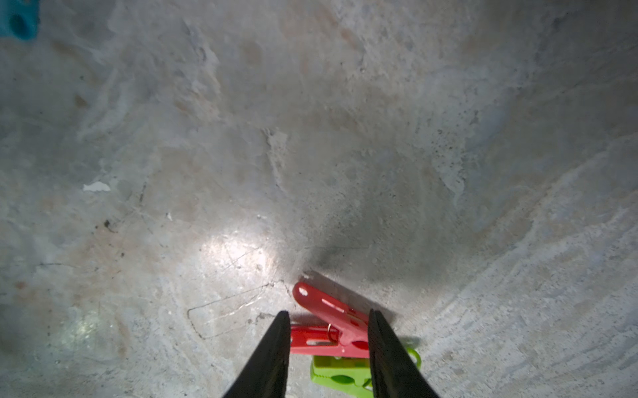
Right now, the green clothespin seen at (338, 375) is 4.3 centimetres from the gripper tips.
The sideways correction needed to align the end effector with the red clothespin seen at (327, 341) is 0.2 centimetres to the right.
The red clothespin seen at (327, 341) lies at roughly 11.2 centimetres from the camera.
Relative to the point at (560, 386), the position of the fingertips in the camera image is higher.
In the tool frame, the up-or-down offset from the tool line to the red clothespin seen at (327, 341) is 2.2 centimetres down.
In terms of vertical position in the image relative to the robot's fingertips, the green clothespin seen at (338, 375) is further down.
